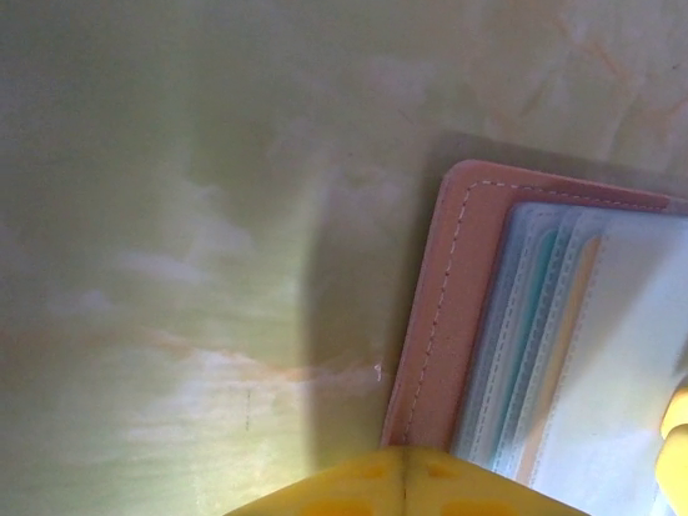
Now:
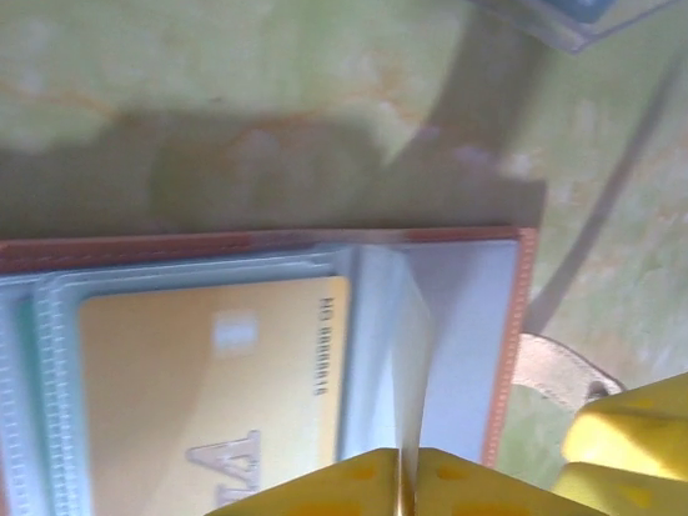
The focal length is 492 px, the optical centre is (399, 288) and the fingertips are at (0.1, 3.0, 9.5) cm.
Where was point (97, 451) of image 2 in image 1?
[560, 374]
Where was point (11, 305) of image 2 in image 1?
[538, 234]
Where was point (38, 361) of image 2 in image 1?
[542, 289]
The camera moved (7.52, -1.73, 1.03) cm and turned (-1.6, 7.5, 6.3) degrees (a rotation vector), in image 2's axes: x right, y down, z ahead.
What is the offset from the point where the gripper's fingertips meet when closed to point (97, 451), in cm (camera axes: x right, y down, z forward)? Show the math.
Match in image 1: (560, 374)
Lens distortion: small
With the camera's turn undone = (560, 374) rotated by (1.6, -7.5, -6.3) degrees = (498, 343)
Disparity in x = 498 − 97 = 401 px
Pixels from centre = 498 − 399 = 99 px
Depth = (focal length × move right − pixels from centre × move ahead) / disparity = (492 × 7.52 − 99 × 1.03) / 401 = (3699.84 − 101.97) / 401 = 3597.87 / 401 = 9.0 cm
Right of the camera = (x − centre x) × depth / focal length = (97 − 399) × 9.0 / 492 = -5.5 cm
Down from the camera = (y − centre y) × depth / focal length = (451 − 288) × 9.0 / 492 = 3.0 cm
Offset = (right, down, depth) − fingertips = (-5.5, 3.0, 9.0) − (0.1, 3.0, 9.5) = (-5.6, 0.0, -0.5) cm
Between the fingers? no
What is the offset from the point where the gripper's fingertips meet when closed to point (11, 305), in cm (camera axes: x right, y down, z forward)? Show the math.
Match in image 1: (538, 234)
Lens distortion: small
With the camera's turn undone = (538, 234) rotated by (1.6, -7.5, -6.3) degrees = (464, 211)
Disparity in x = 464 − 11 = 453 px
Pixels from centre = 464 − 399 = 65 px
Depth = (focal length × move right − pixels from centre × move ahead) / disparity = (492 × 7.52 − 65 × 1.03) / 453 = (3699.84 − 66.95) / 453 = 3632.89 / 453 = 8.0 cm
Right of the camera = (x − centre x) × depth / focal length = (11 − 399) × 8.0 / 492 = -6.3 cm
Down from the camera = (y − centre y) × depth / focal length = (305 − 288) × 8.0 / 492 = 0.3 cm
Offset = (right, down, depth) − fingertips = (-6.3, 0.3, 8.0) − (0.1, 3.0, 9.5) = (-6.4, -2.7, -1.5) cm
Between the fingers? no
